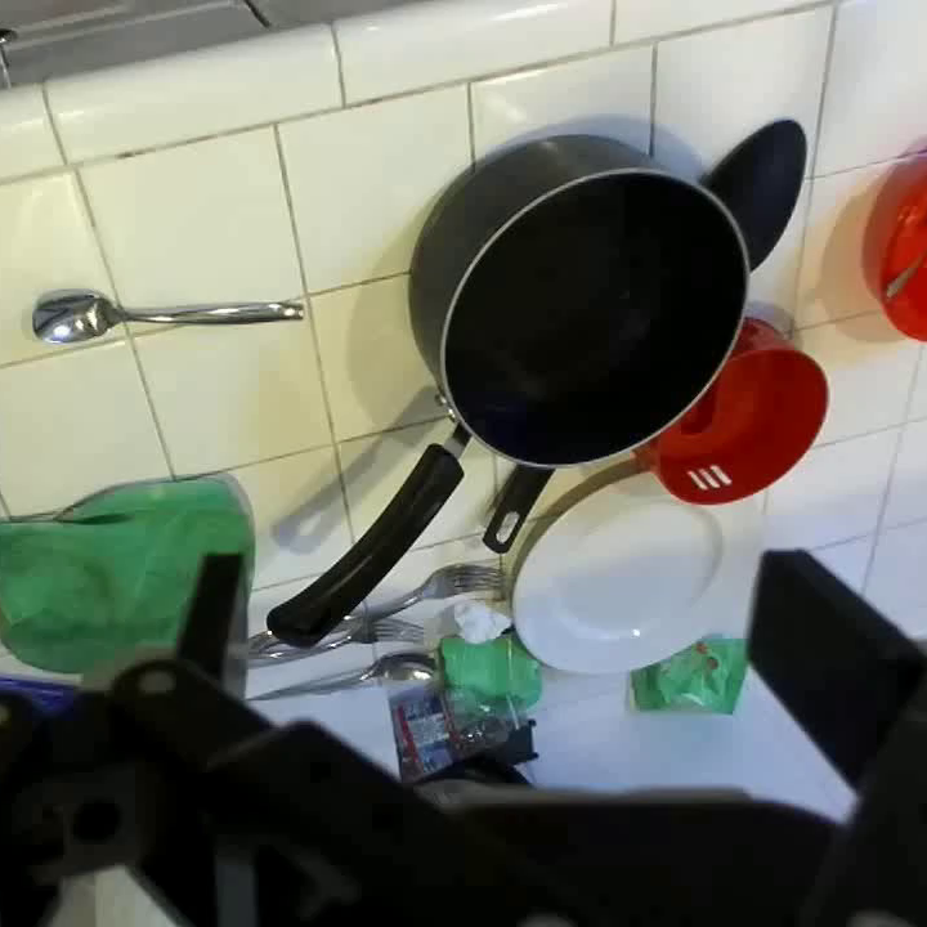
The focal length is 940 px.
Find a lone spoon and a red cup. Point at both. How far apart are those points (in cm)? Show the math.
Lone spoon: pixel (83, 316), depth ≈ 55.5 cm
Red cup: pixel (751, 420), depth ≈ 65.2 cm
Difference across the image ≈ 43.9 cm
Depth difference = 65.2 − 55.5 = 9.7 cm
Distance = √(difference across the image² + depth difference²) = √(43.9² + 9.7²) = 45.0 cm
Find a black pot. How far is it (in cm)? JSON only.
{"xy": [592, 309], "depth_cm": 61.6}
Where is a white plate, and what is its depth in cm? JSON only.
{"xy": [630, 586], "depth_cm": 75.3}
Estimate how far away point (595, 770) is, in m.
0.83
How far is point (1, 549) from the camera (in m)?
0.62
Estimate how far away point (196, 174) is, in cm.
52.9
